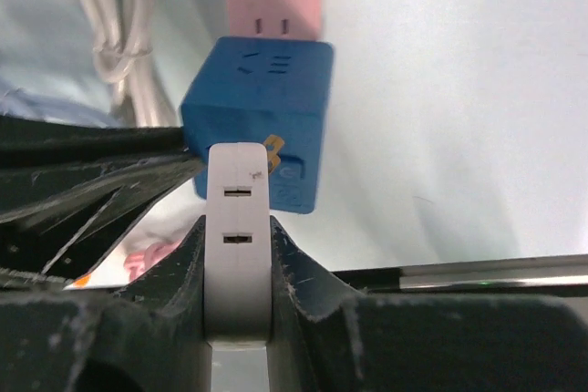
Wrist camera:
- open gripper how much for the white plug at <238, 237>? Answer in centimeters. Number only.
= 1.6
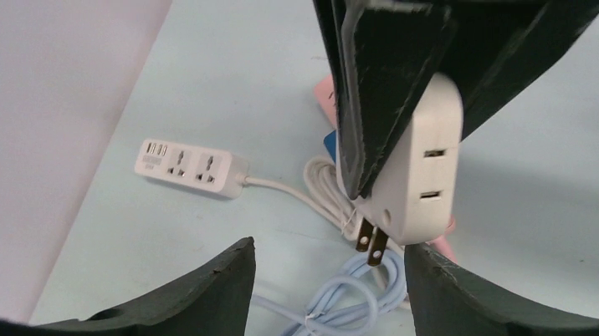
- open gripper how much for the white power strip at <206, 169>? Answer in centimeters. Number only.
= 5.0
